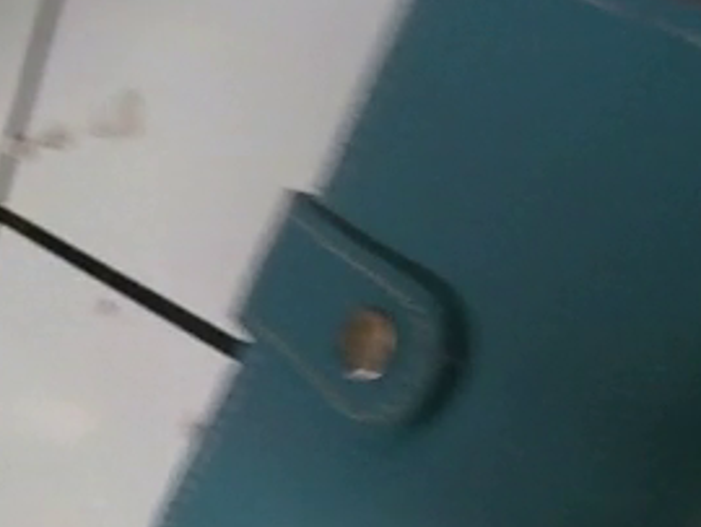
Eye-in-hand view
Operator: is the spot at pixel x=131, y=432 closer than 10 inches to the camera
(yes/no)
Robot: Yes.
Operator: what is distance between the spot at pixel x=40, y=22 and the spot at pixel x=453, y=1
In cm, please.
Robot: Around 12.0 centimeters, point to point.
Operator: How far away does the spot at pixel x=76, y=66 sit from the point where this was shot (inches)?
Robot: Depth: 8.5 inches.
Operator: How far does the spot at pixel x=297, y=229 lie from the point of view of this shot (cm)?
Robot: It's 14.8 centimeters away.
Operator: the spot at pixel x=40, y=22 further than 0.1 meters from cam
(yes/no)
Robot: Yes.
